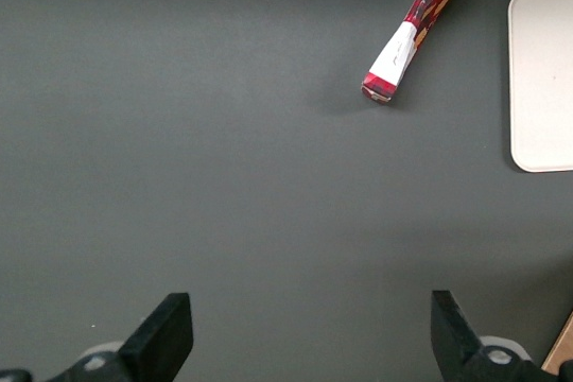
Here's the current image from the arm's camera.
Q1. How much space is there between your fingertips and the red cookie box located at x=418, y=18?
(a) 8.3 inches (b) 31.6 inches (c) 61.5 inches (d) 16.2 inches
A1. d

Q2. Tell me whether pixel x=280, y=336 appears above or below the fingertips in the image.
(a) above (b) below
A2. b

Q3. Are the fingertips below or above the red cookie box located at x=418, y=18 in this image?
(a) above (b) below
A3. b

